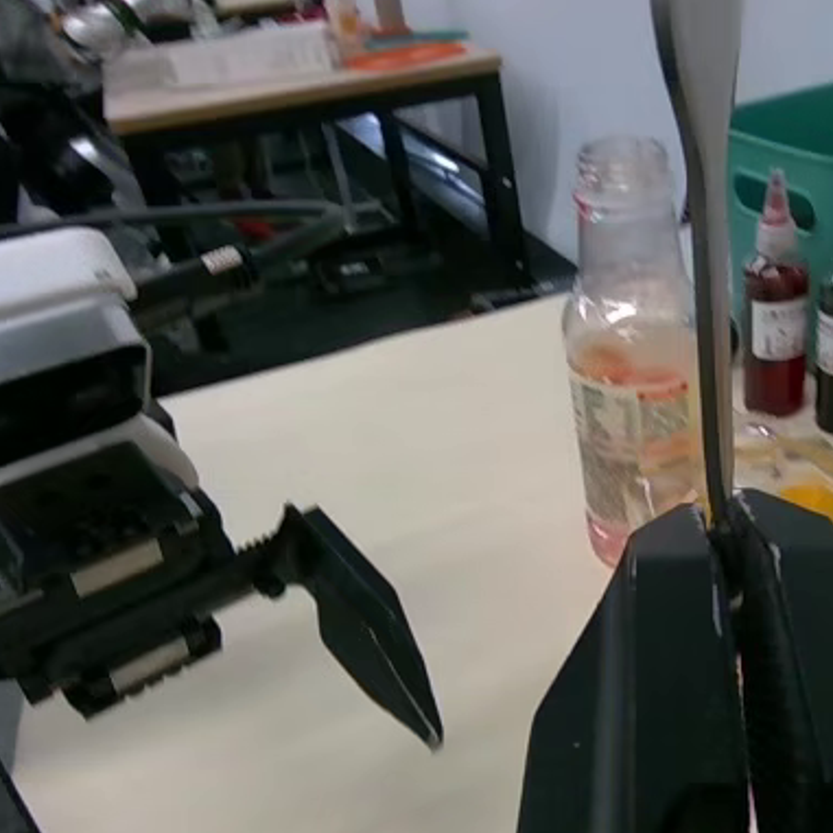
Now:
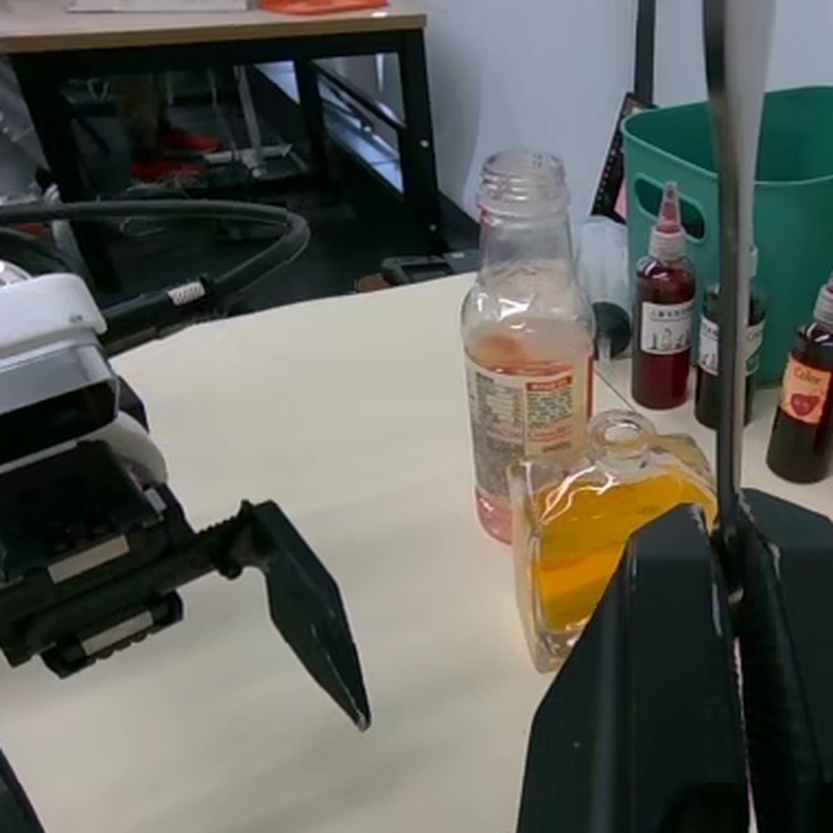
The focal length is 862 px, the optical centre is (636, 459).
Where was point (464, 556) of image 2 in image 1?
[579, 588]
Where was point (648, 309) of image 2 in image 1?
[758, 310]
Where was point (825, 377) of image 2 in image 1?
out of view
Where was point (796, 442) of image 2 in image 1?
out of view
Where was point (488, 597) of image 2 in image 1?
hidden
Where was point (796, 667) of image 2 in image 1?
on the gripper
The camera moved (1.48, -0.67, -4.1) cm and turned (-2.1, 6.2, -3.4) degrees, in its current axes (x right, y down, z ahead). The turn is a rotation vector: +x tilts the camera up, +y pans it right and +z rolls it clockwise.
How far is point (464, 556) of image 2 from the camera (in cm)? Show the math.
In image 1: (579, 588)
Lens distortion: small
Corrected for the turn = (579, 588) rotated by (2.1, -6.2, 3.4) degrees = (478, 551)
Shift in x = 478 - 464 = 14 px
Pixels from centre = 478 - 636 = -158 px
Depth = (focal length * move right - pixels from centre * move ahead) / shift = (862 * 1.48 - (-158) * (-4.1)) / 14 = (1275.76 - 647.8) / 14 = 627.96 / 14 = 44.9 cm
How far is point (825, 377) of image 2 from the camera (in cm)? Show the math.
In image 1: out of view, so can't triangulate
Depth by eye ≈ 47.7 cm
